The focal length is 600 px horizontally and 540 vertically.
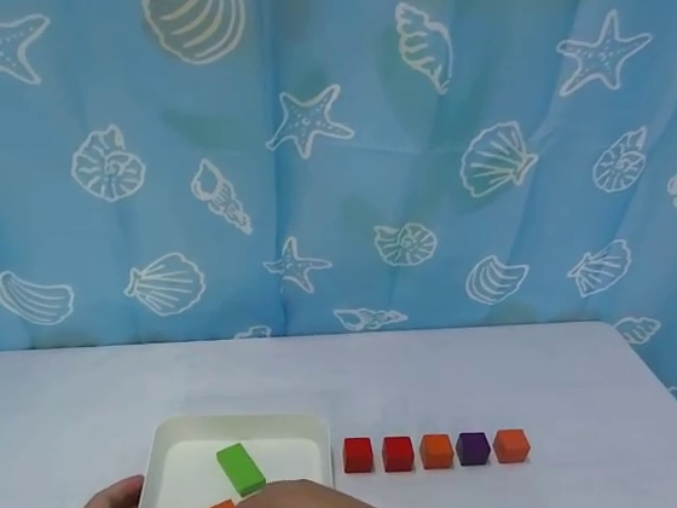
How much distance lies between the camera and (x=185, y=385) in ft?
2.372

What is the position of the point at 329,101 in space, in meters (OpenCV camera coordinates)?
(-0.009, -0.177, 0.659)

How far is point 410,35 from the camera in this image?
0.622 meters

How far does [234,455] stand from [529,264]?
0.478m

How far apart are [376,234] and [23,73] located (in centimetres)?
40.6

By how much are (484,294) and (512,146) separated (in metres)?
0.233

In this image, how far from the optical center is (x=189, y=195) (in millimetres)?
694

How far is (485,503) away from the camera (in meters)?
0.599

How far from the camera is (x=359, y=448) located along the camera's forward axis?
63.9 cm

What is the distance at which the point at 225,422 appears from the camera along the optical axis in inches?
26.07

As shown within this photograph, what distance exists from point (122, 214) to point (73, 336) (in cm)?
21.2

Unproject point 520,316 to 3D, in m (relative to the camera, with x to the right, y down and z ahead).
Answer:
(0.270, 0.103, 0.880)

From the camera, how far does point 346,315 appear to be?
2.729 ft

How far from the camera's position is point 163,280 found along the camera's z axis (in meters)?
0.752

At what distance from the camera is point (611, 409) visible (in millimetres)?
721

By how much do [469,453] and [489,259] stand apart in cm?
29.1

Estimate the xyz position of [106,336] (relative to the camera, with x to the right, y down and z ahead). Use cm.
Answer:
(-30.5, 12.0, 78.4)

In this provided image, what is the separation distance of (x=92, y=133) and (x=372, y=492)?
0.503 meters
